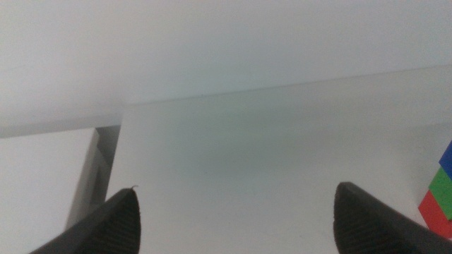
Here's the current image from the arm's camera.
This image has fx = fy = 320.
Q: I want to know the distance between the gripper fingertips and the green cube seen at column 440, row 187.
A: 39.9 centimeters
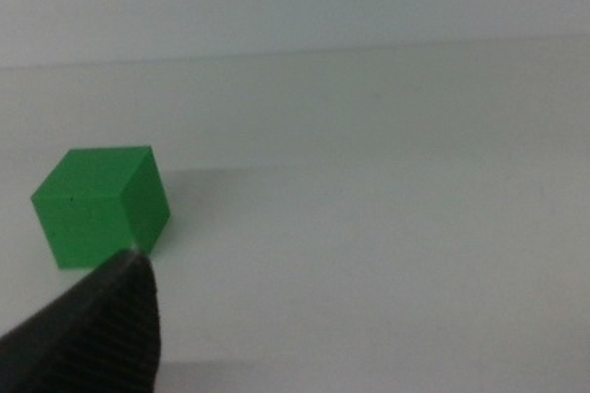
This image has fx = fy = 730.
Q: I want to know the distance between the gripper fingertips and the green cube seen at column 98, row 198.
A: 29.4 centimeters
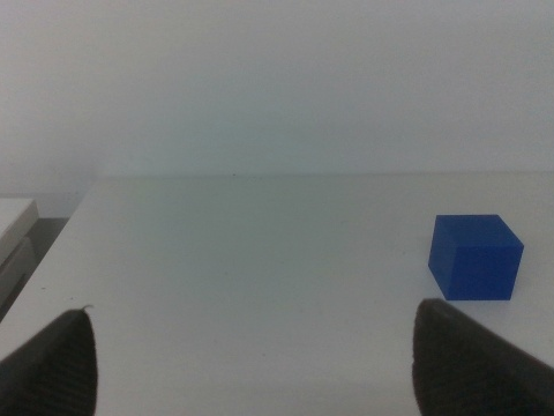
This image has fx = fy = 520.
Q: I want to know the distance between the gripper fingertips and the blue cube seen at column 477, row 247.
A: 32.1 centimeters
